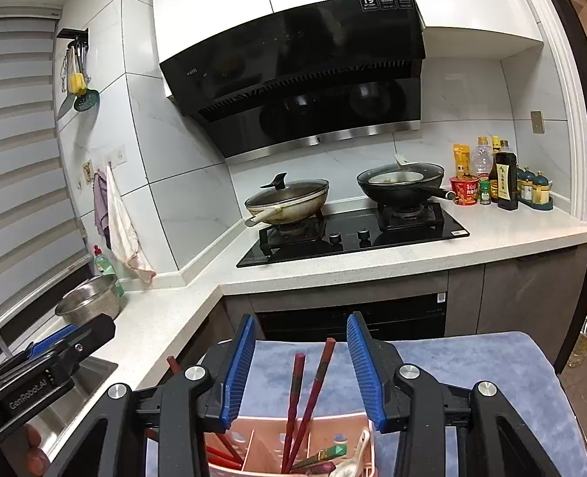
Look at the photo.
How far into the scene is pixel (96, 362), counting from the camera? Looking through the camera, pixel (96, 362) is about 506 millimeters away.
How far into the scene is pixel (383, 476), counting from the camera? Looking through the camera, pixel (383, 476) is about 221 millimeters away.
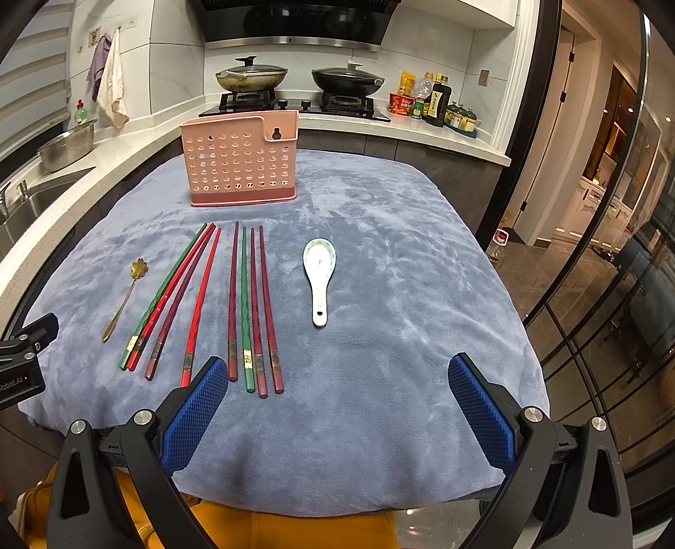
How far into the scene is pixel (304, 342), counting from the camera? Looking through the camera, pixel (304, 342) is about 244 millimeters away.
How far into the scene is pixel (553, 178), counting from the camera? Looking through the camera, pixel (553, 178) is about 1651 millimeters away.
